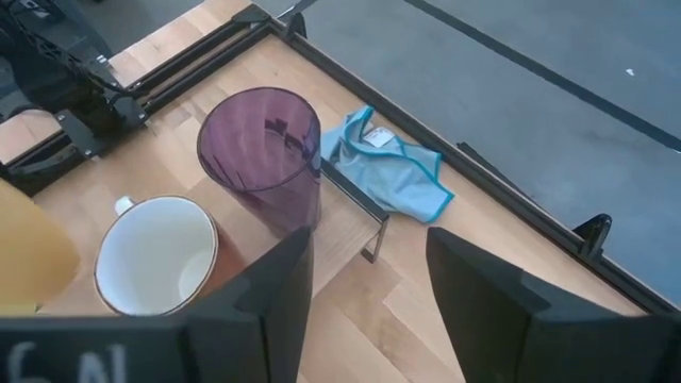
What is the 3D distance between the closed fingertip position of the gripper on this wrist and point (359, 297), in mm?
404

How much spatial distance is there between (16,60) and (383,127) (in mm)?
531

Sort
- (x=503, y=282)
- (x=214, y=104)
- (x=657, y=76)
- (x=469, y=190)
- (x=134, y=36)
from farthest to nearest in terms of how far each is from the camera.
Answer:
(x=134, y=36) → (x=657, y=76) → (x=214, y=104) → (x=469, y=190) → (x=503, y=282)

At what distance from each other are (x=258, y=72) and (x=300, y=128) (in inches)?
17.75

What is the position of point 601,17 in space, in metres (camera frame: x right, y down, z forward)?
(1.449, -0.968, 1.898)

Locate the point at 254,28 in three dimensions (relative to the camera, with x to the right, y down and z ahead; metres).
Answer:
(-0.176, -0.338, 0.709)

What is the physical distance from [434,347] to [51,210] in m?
0.64

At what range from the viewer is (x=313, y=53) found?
682 mm

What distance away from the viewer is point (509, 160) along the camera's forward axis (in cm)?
153.6

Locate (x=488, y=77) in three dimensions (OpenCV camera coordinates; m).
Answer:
(0.757, -0.587, 1.753)

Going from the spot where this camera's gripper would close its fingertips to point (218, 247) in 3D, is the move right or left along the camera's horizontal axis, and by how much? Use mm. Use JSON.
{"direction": "left", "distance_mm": 101}

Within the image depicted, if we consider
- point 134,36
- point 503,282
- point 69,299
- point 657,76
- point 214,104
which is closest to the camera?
point 503,282

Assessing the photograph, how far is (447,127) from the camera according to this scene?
162.6cm

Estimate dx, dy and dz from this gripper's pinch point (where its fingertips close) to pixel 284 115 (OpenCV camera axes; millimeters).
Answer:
(-57, -83, 182)

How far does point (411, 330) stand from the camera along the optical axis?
0.47m

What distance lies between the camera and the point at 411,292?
492 millimetres

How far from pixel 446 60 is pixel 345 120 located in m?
1.45

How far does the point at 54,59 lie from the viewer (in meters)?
0.47

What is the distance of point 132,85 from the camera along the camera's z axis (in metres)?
0.65

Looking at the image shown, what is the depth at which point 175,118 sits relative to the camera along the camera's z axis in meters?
0.64

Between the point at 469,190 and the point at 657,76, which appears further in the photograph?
the point at 657,76

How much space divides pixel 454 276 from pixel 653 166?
1955mm

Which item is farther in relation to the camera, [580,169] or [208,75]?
[580,169]

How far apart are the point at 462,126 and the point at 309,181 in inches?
59.28

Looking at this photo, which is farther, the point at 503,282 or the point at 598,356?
the point at 503,282

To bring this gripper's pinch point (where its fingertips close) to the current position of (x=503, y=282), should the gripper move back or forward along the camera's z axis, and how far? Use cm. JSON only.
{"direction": "back", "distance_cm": 3.7}

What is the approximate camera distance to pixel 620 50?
1.79 meters
